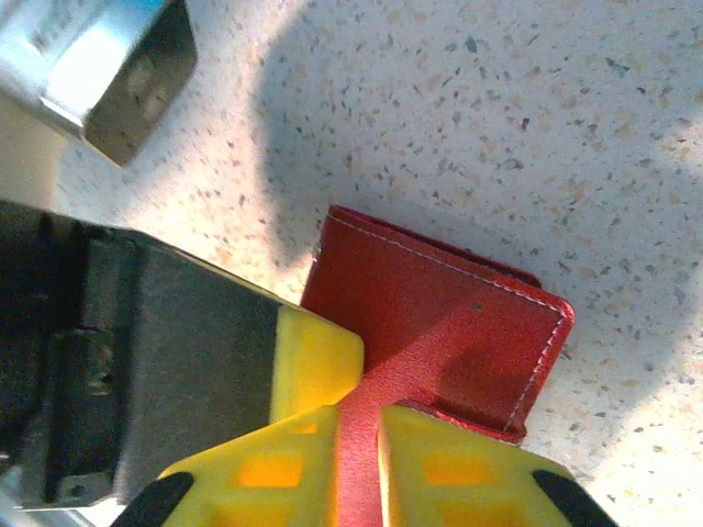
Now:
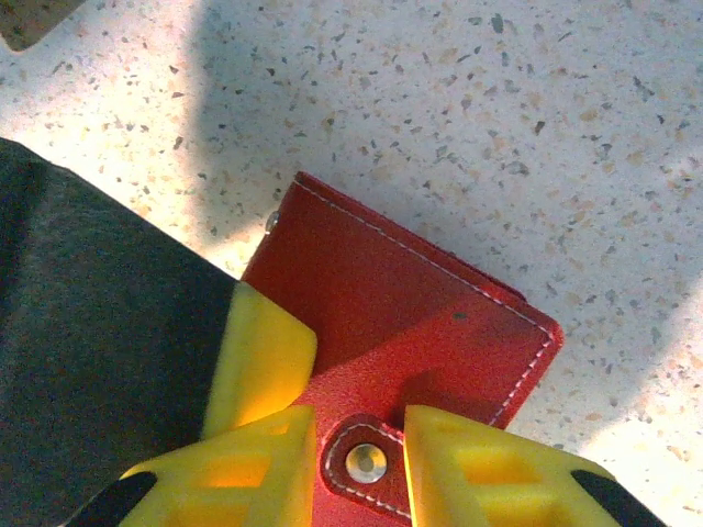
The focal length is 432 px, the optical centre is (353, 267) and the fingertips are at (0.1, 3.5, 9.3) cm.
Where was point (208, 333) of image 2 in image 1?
[263, 346]
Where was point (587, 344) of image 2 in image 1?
[610, 313]
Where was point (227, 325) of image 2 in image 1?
[277, 339]
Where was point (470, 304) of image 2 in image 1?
[484, 295]
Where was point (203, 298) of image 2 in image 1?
[257, 320]
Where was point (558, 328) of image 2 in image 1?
[569, 306]
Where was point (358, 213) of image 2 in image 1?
[379, 232]
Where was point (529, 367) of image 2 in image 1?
[547, 344]
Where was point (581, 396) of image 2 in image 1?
[614, 364]
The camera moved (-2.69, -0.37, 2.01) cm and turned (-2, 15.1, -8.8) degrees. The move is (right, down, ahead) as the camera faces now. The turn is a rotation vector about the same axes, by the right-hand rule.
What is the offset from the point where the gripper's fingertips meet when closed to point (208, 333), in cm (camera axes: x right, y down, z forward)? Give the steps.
Same point in image 1: (263, 346)
Lens distortion: small
Corrected for the turn = (263, 346) rotated by (2, -15.1, 8.8) degrees = (124, 312)
Shift in x = 124 - 208 = -84 px
Pixels from centre = 124 - 353 = -229 px
Depth = (focal length × move right - pixels from centre × move ahead) / shift = (432 × (-2.69) - (-229) × 2.01) / (-84) = (-1162.08 - (-460.29)) / (-84) = -701.79 / (-84) = 8.4 cm
Right of the camera = (x - centre x) × depth / focal length = (208 - 353) × 8.4 / 432 = -2.8 cm
Down from the camera = (y - centre y) × depth / focal length = (333 - 267) × 8.4 / 432 = 1.3 cm
Offset = (right, down, depth) - fingertips = (-2.8, 1.3, 8.4) - (0.1, 3.5, 9.3) = (-2.9, -2.2, -0.9) cm
Between the fingers? no
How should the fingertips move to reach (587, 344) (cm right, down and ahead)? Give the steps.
Same point in image 1: (610, 313)
Lens distortion: small
Corrected for the turn = (610, 313) rotated by (2, -15.1, 8.8) degrees = (466, 320)
Shift in x = 466 - 587 = -121 px
Pixels from centre = 466 - 353 = 113 px
Depth = (focal length × move right - pixels from centre × move ahead) / shift = (432 × (-2.69) - 113 × 2.01) / (-121) = (-1162.08 - 227.13) / (-121) = -1389.21 / (-121) = 11.5 cm
Right of the camera = (x - centre x) × depth / focal length = (587 - 353) × 11.5 / 432 = 6.2 cm
Down from the camera = (y - centre y) × depth / focal length = (344 - 267) × 11.5 / 432 = 2.0 cm
Offset = (right, down, depth) - fingertips = (6.2, 2.0, 11.5) - (0.1, 3.5, 9.3) = (6.1, -1.5, 2.2) cm
Between the fingers? no
